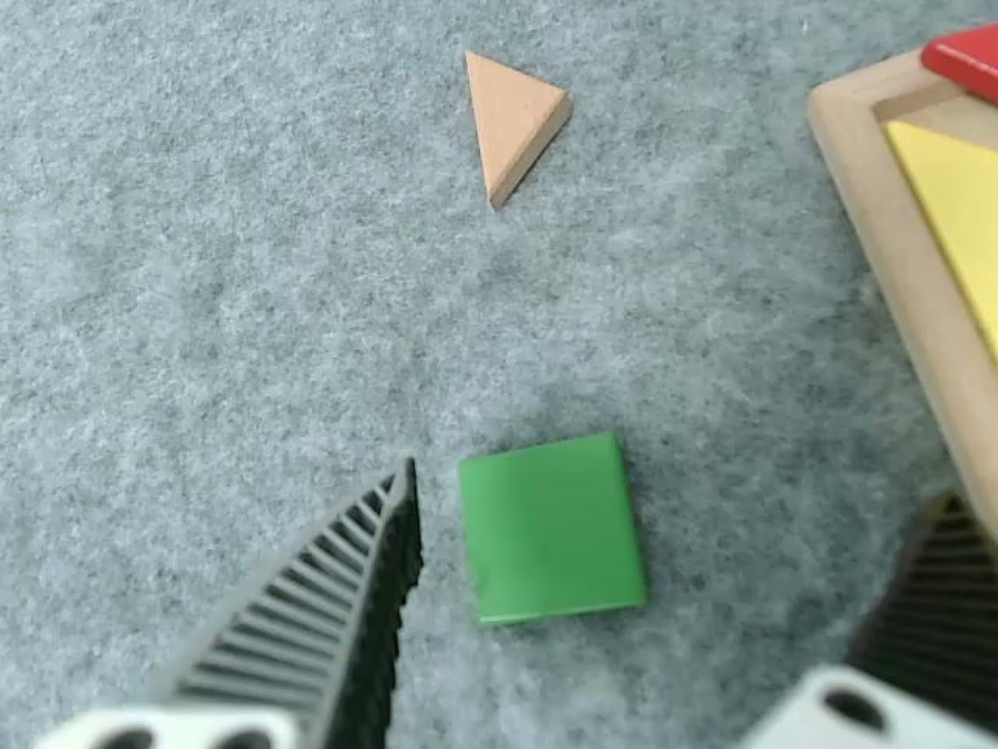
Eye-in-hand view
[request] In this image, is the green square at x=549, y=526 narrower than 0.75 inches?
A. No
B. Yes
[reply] A
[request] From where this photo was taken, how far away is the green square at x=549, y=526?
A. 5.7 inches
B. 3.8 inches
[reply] A
